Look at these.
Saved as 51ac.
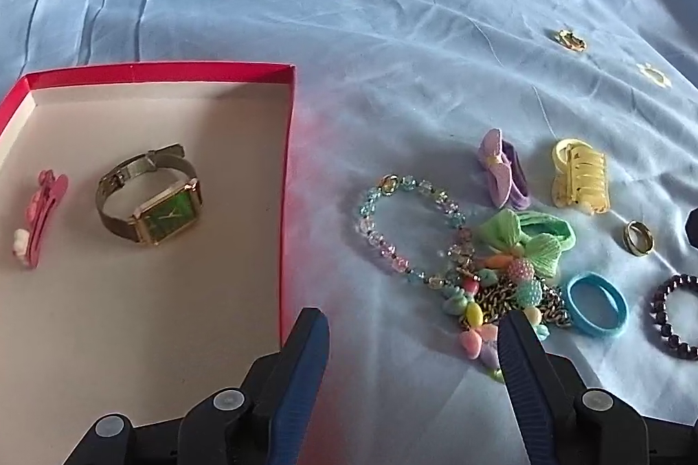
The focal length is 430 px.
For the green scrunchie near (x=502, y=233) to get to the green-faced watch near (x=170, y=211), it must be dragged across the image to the left.
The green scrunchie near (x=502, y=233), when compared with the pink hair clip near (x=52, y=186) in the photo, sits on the right.
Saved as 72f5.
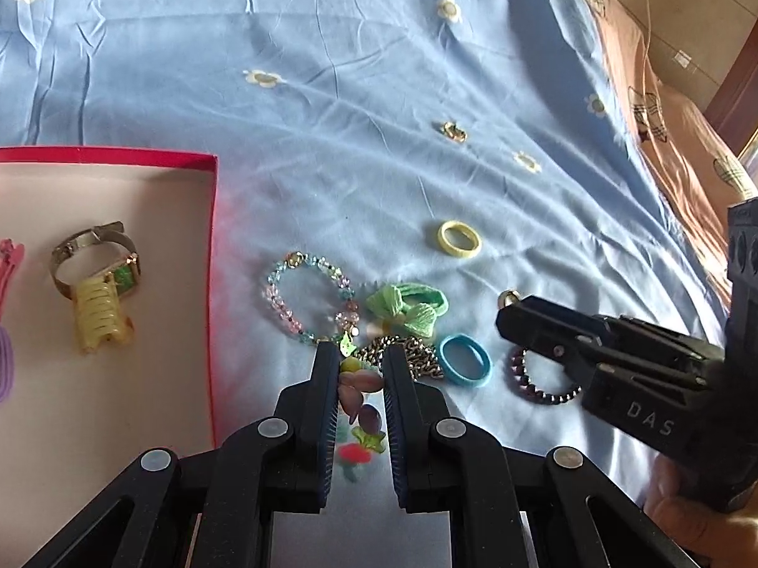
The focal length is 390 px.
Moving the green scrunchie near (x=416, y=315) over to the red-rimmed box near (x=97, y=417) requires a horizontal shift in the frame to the left.
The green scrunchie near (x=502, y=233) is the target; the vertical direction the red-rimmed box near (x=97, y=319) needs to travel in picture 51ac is up.
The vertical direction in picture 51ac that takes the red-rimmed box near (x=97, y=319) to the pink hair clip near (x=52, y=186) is up.
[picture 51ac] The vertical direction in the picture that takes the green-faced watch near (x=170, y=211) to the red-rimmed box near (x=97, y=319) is down.
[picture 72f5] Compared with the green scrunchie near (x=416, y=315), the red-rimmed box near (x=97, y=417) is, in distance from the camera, closer.
